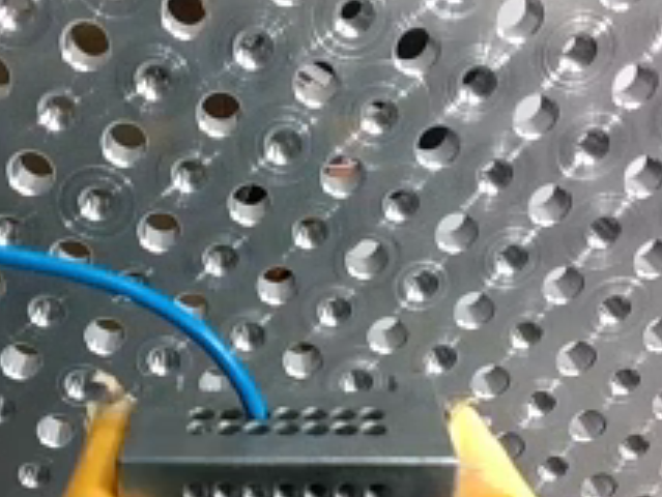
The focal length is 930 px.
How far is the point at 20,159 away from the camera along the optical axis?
7.36 inches

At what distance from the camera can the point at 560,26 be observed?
187mm

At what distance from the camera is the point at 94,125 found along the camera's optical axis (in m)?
0.18

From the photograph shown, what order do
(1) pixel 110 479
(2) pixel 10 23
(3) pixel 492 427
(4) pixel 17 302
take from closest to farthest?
(1) pixel 110 479 → (2) pixel 10 23 → (4) pixel 17 302 → (3) pixel 492 427

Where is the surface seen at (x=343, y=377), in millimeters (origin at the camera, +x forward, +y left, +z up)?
(216, -3, -30)

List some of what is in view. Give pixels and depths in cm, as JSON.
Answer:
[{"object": "small grey connector", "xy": [287, 442], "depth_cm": 11.3}]

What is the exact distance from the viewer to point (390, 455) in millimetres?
111

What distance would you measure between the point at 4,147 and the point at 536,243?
0.11 metres

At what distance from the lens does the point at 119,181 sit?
0.19 meters

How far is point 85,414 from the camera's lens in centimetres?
21.1

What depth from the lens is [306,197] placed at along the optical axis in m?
0.20

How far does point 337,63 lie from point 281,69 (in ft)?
0.04

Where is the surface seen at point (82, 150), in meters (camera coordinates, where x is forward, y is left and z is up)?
(0.186, 0.050, 0.020)

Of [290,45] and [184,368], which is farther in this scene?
[184,368]

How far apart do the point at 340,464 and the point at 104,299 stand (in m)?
0.10

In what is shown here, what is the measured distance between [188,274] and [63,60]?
5.1 centimetres

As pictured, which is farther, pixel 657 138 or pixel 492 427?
pixel 492 427

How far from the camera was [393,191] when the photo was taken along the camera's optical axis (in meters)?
0.20
